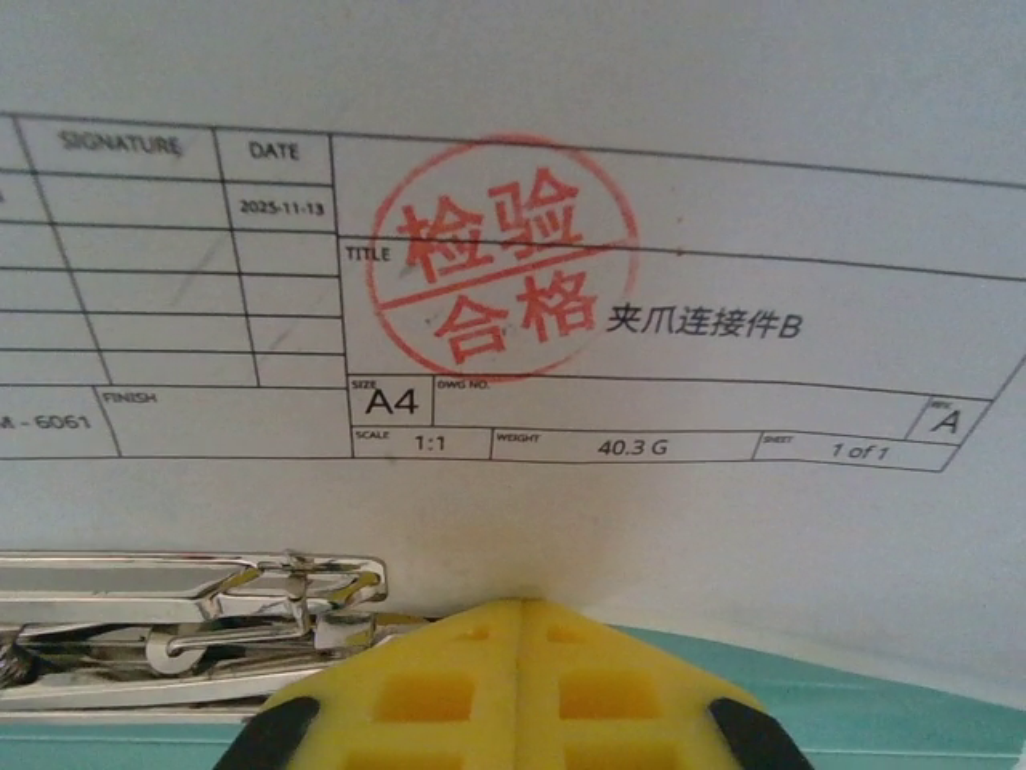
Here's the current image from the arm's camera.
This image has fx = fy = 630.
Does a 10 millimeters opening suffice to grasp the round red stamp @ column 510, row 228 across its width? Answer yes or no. No
